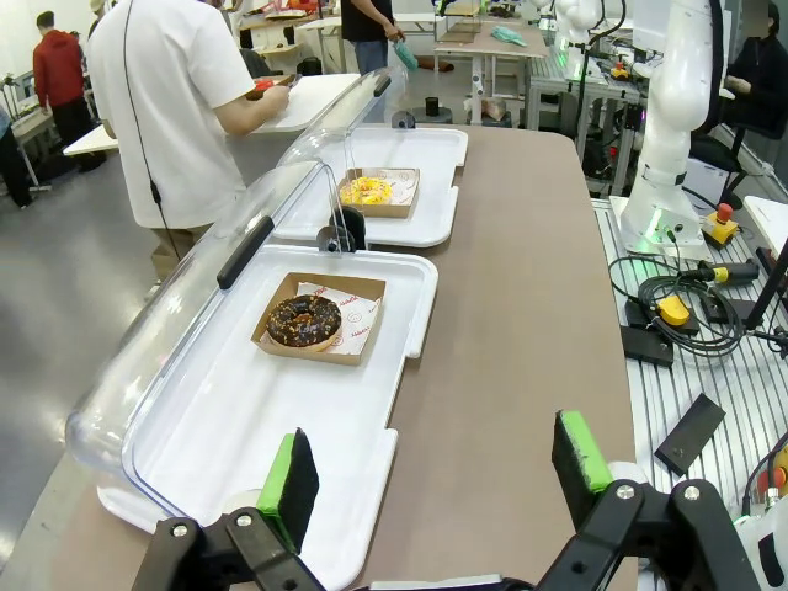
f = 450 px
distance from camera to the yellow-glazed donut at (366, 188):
0.766 m
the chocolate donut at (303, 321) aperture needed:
0.091 m
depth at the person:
0.802 m
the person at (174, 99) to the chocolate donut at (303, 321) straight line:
0.635 m
